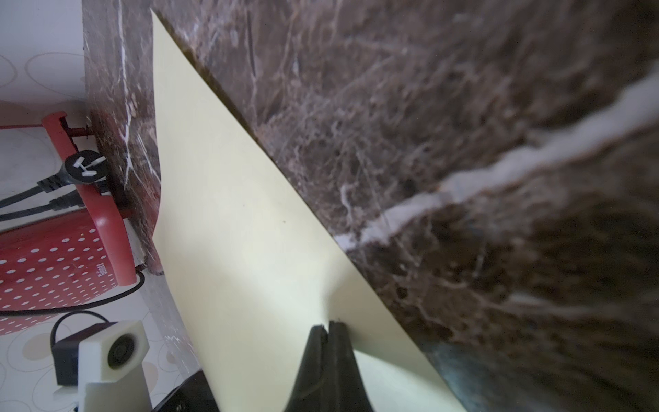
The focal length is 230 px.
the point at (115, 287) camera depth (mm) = 428
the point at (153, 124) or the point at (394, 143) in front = point at (394, 143)
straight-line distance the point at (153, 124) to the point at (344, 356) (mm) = 175
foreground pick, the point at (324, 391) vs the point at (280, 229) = point at (324, 391)
